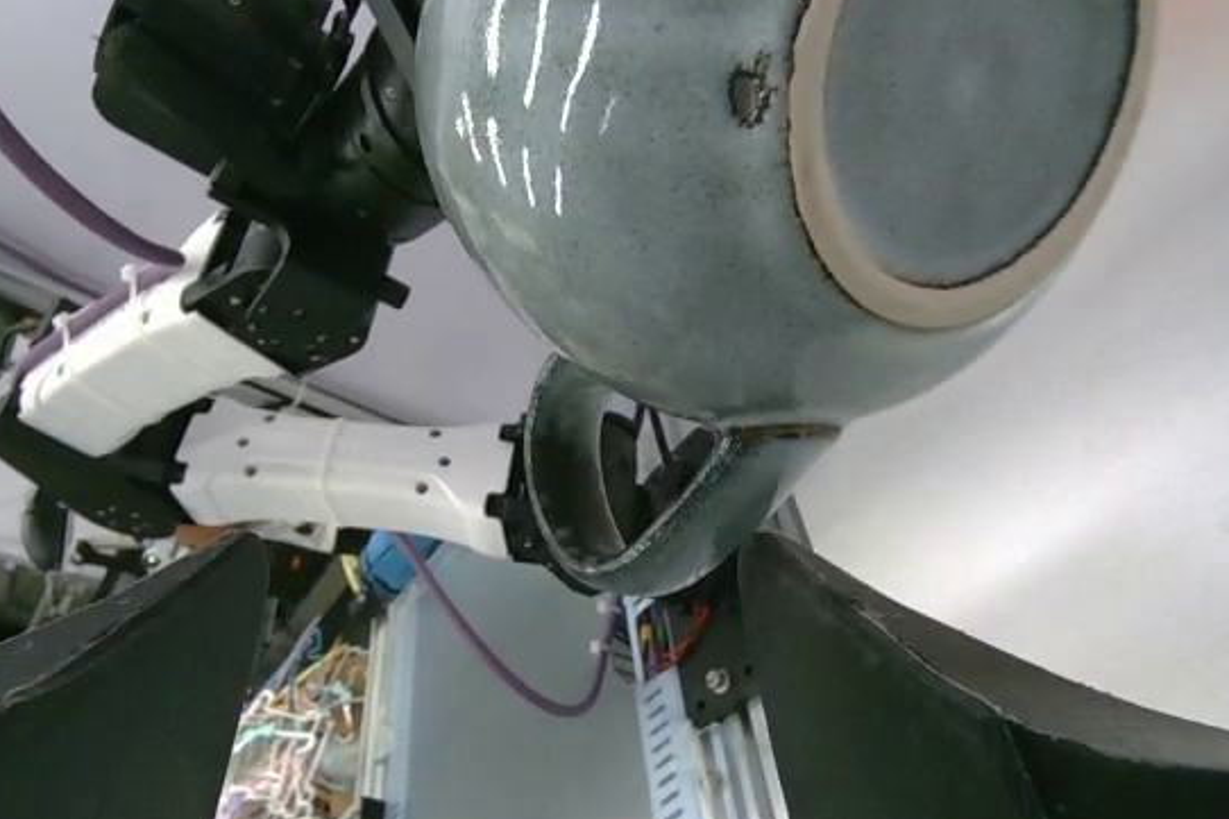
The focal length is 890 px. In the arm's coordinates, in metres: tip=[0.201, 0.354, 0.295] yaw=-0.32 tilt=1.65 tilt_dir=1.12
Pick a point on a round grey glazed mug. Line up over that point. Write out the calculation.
Round grey glazed mug: at (774, 134)
Going straight down, the gripper lands at: (567, 573)
Error right in the picture ≈ 0.080 m
Error up in the picture ≈ -0.013 m (measured parallel to the ground, though from here the point appears above the landing spot)
Picture right, in the arm's axes = (cos(yaw), sin(yaw)) = (cos(-0.32), sin(-0.32)) = (0.949, -0.315)
Picture up, in the arm's axes = (-sin(yaw), cos(yaw)) = (0.315, 0.949)
Move = error right · picture right + error up · picture up = 0.080 · (0.949, -0.315) + (-0.013) · (0.315, 0.949) = (0.072, -0.038) m
Target = tip + move = (0.201, 0.354) + (0.072, -0.038) = (0.273, 0.316) m
Distance to move = √(0.072² + (-0.038)²) = 0.081 m
Lined up before moving (within 0.02 m)? 0.081 ≥ 0.02, so no
